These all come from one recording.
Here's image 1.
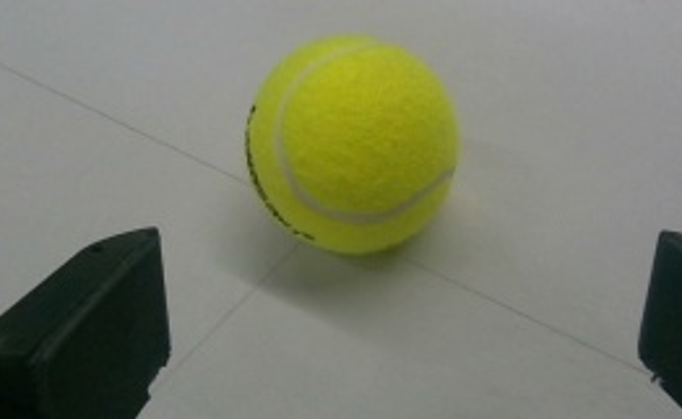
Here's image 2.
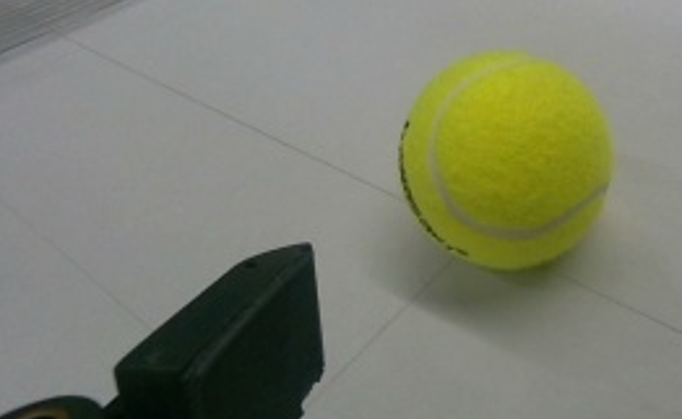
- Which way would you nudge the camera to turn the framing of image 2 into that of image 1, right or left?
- Right
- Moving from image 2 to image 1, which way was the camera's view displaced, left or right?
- Right
